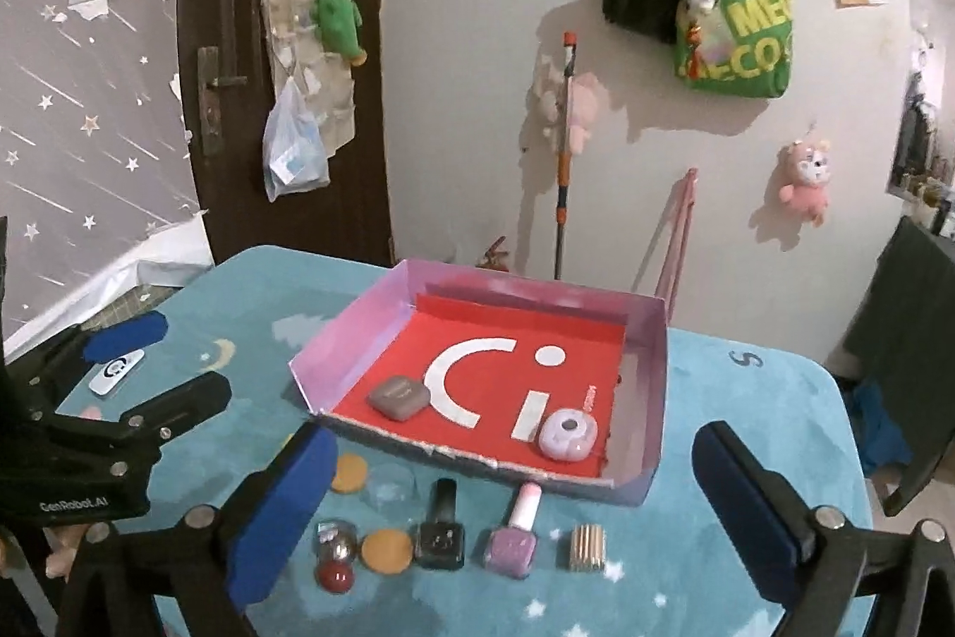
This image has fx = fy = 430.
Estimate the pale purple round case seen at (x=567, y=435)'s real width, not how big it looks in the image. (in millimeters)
My estimate is 47 mm.
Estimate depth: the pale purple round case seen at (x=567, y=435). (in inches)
Close to 13.6 in.
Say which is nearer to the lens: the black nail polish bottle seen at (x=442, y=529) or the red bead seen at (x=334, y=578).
The nearer one is the red bead.
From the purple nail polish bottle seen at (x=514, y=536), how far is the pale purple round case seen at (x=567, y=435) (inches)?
The distance is about 3.9 in.
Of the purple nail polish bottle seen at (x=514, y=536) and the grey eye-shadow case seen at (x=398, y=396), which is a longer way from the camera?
The grey eye-shadow case is more distant.
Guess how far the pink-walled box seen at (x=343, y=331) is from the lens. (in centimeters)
Somewhere near 41.9 cm.
